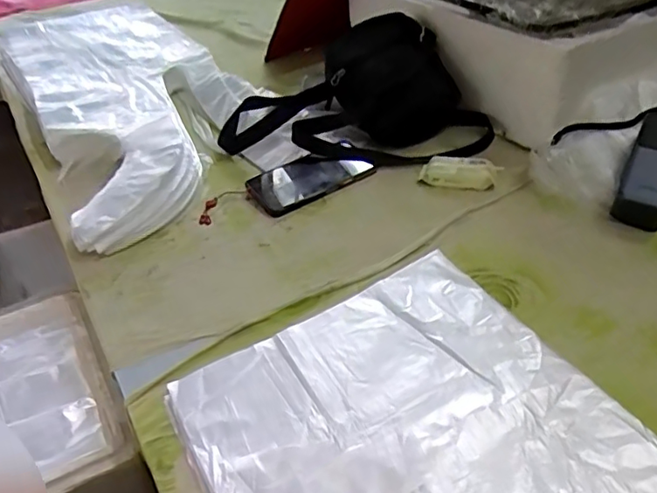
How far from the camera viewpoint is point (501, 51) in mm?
714

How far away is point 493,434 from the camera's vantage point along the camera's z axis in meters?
0.440

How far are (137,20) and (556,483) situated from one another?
1.237m

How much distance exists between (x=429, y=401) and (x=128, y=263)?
1.271 feet

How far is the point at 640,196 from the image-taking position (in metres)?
0.597

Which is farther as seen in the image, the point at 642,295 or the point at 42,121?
the point at 42,121

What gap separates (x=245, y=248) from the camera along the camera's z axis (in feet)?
2.187

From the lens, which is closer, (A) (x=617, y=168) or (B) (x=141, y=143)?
(A) (x=617, y=168)

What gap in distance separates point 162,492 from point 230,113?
60.5cm

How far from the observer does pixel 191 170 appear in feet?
2.558

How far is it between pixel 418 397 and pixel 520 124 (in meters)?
0.447

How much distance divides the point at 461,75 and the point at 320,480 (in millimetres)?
576

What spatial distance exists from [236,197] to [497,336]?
38.9 cm

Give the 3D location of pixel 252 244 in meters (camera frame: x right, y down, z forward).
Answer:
(-0.089, -0.003, 0.672)

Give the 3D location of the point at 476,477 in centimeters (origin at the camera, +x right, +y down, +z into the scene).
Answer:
(10.8, 16.9, 41.4)

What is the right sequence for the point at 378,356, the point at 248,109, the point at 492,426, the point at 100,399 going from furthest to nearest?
the point at 248,109 > the point at 100,399 > the point at 378,356 > the point at 492,426

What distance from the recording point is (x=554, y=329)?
529 mm

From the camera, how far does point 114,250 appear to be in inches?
26.61

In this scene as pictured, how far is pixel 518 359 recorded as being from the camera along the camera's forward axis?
49.2 centimetres

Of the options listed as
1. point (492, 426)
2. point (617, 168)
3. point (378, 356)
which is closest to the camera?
point (492, 426)

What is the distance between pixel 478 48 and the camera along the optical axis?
73.4 cm

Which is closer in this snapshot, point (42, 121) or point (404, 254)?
point (404, 254)

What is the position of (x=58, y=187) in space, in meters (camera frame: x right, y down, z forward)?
(-0.392, -0.085, 0.826)
